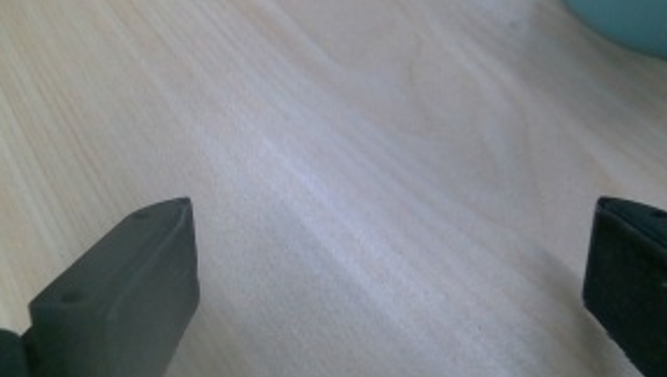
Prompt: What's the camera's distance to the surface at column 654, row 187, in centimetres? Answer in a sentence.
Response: The surface at column 654, row 187 sits 12.0 centimetres from the camera.

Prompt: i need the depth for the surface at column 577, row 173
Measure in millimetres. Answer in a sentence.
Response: The surface at column 577, row 173 appears at a camera distance of 123 millimetres.

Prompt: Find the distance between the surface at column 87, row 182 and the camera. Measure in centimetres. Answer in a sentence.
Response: The distance from the camera to the surface at column 87, row 182 is 13.5 centimetres.

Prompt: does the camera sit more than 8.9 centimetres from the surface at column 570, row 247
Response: yes

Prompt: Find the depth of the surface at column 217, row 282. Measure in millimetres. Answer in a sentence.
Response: Along the camera's viewing axis, the surface at column 217, row 282 is 119 millimetres out.

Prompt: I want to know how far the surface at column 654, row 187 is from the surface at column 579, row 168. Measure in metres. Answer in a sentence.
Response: The 3D distance between the surface at column 654, row 187 and the surface at column 579, row 168 comes to 0.017 metres.

